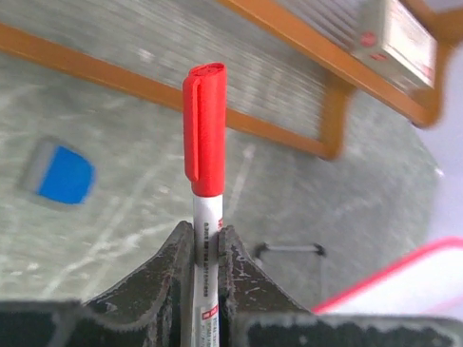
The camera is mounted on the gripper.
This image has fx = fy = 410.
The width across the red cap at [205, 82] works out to 13 mm.
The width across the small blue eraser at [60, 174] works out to 52 mm.
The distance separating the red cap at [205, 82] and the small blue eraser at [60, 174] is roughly 251 mm.
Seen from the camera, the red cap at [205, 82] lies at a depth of 121 mm.
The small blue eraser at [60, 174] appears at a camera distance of 334 mm.
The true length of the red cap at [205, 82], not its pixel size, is 41 mm.
